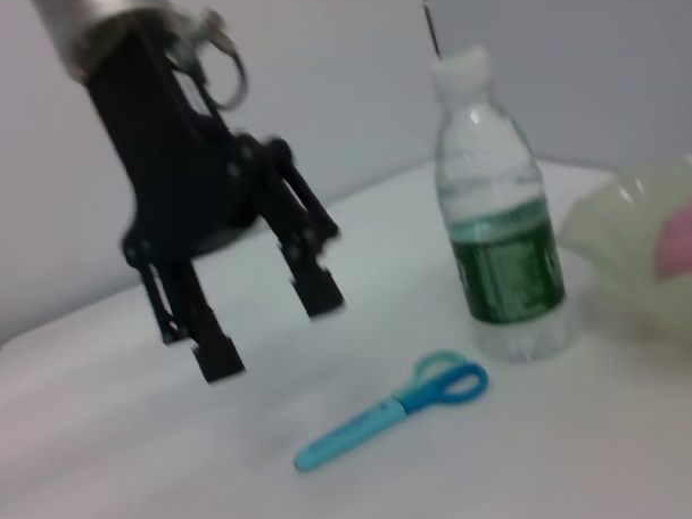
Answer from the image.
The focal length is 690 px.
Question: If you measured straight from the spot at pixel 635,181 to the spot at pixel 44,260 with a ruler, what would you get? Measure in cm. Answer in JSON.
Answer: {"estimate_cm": 61.2}

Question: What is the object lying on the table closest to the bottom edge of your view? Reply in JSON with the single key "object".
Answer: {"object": "scissors"}

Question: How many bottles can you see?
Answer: Just one

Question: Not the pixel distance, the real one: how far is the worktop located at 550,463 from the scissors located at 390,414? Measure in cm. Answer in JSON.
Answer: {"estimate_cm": 9.5}

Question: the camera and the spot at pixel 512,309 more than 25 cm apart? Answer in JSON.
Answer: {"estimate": true}

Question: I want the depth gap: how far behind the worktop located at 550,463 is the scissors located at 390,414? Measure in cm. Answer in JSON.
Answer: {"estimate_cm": 6.2}

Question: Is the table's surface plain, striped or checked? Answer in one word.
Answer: Plain

